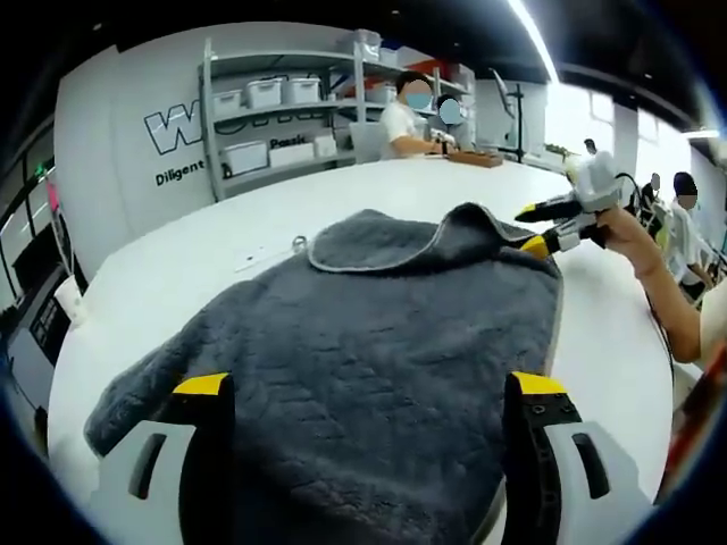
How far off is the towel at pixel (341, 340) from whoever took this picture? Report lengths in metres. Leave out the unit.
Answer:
0.196
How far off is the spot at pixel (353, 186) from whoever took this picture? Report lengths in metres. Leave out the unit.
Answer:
0.681
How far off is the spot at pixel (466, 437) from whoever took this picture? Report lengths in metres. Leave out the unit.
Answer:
0.116
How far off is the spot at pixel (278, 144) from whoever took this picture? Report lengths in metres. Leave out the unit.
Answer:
2.303
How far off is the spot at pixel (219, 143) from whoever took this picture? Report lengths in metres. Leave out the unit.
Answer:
1.842
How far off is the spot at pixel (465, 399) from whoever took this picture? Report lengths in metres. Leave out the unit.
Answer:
0.141
